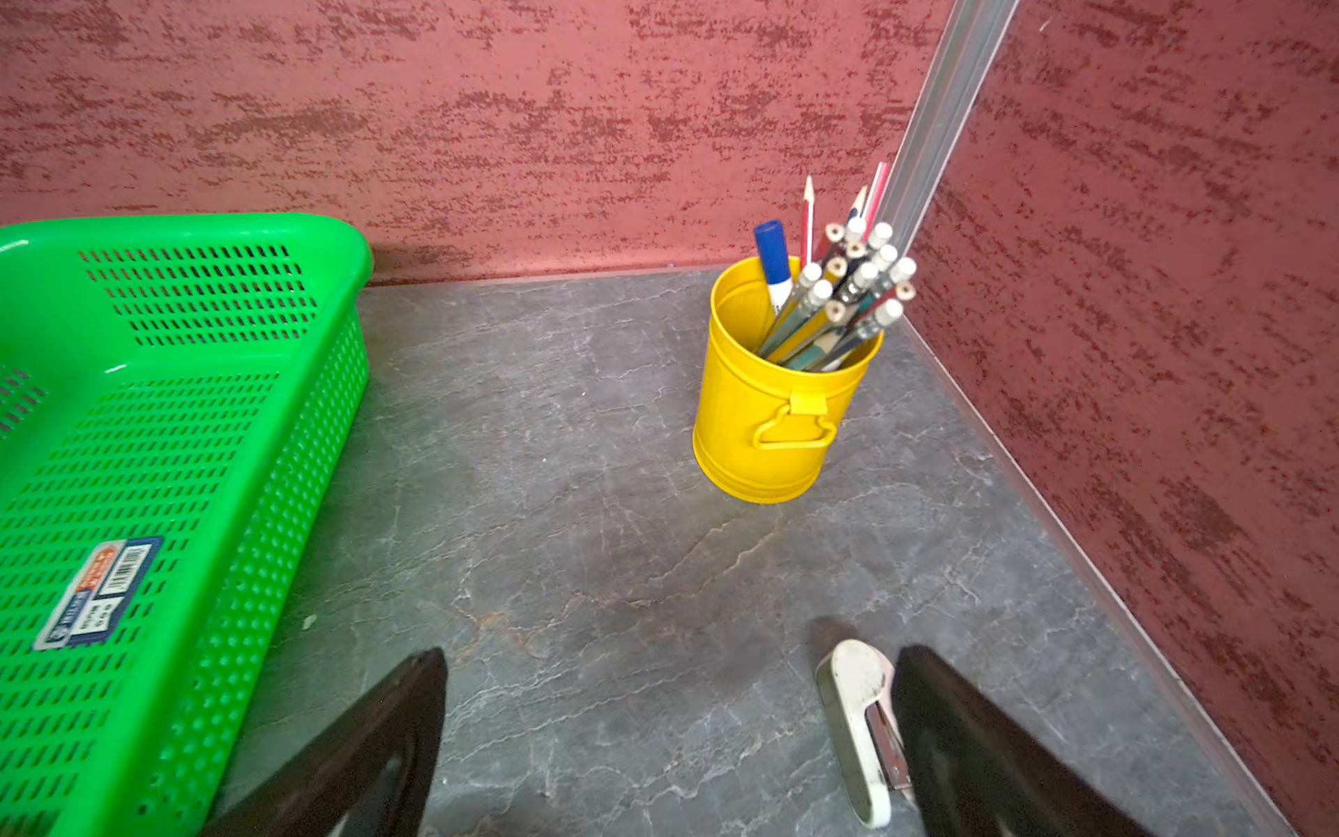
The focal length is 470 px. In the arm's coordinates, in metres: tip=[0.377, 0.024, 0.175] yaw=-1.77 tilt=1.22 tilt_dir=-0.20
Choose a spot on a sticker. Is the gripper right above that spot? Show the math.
Sticker: at (123, 568)
Where the gripper would land: (656, 792)
Offset right in the picture ≈ -0.299 m
Offset up in the picture ≈ 0.088 m
Picture right, in the arm's axes = (cos(yaw), sin(yaw)) = (cos(-1.77), sin(-1.77)) = (-0.198, -0.980)
Picture up, in the arm's axes = (-sin(yaw), cos(yaw)) = (0.980, -0.198)
Move = offset right × picture right + offset up × picture up = -0.299 × (-0.198, -0.980) + 0.088 × (0.980, -0.198) = (0.145, 0.276) m
New position = tip + move = (0.377, 0.024) + (0.145, 0.276) = (0.522, 0.300) m
Distance to move = √(0.145² + 0.276²) = 0.312 m
Lined up (within 0.02 m)? 0.312 ≥ 0.02, so no
